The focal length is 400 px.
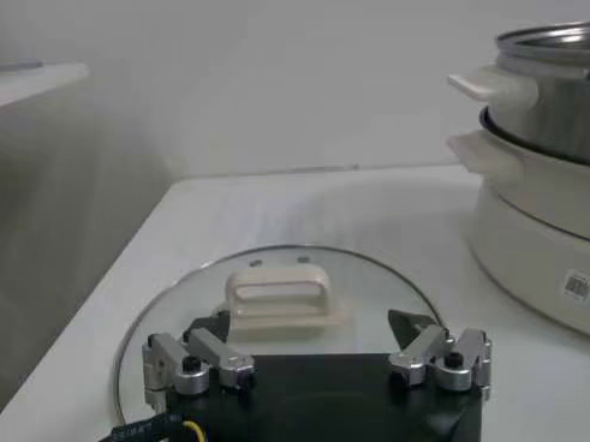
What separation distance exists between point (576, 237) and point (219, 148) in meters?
0.525

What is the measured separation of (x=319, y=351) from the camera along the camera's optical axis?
1.097 feet

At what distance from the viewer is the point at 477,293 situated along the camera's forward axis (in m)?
0.387

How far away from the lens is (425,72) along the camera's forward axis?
0.611m

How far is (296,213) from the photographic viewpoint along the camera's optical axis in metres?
0.561

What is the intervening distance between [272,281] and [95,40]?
514mm

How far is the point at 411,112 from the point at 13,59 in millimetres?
635

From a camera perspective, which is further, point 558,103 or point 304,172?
point 304,172

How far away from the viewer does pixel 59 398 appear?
314mm

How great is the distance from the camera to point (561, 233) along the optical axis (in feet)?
1.016

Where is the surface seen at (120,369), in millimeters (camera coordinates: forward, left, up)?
(334, 150, -127)

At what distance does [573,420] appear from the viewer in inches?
10.66

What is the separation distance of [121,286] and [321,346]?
0.794 ft

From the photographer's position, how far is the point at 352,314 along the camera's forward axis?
14.57 inches

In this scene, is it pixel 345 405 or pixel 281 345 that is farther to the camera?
pixel 281 345

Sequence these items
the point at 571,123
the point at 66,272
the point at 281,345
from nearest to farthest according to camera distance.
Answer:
the point at 571,123
the point at 281,345
the point at 66,272

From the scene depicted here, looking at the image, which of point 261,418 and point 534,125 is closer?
point 261,418

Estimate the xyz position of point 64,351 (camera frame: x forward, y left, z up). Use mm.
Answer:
(359, 214, -121)

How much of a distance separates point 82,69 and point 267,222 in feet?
1.059

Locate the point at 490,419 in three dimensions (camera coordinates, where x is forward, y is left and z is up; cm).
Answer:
(27.4, -13.7, -13.9)

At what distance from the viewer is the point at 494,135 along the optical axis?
34.7 cm

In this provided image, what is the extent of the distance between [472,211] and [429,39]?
26.8 cm

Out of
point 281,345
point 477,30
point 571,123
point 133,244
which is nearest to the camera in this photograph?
point 571,123
